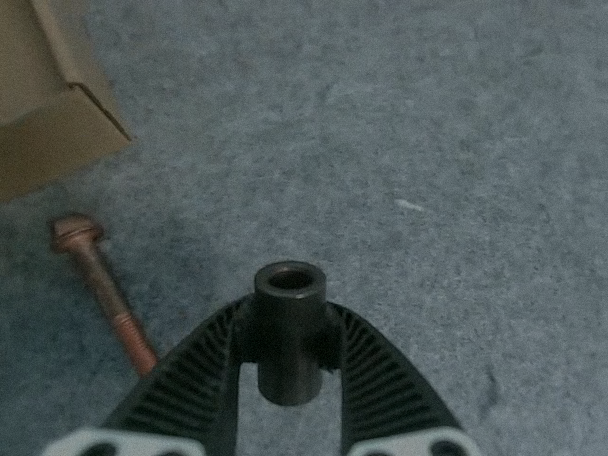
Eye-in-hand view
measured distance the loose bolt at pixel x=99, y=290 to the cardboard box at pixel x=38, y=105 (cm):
7
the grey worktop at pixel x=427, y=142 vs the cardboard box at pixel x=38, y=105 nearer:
cardboard box
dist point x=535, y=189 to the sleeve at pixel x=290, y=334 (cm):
15
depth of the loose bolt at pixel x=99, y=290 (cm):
18
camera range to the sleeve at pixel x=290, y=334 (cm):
11
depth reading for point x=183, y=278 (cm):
18
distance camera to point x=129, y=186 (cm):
19
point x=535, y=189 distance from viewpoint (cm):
20
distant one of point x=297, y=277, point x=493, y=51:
point x=493, y=51
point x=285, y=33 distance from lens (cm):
21
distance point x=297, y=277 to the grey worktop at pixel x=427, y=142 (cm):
12
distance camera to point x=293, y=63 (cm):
21
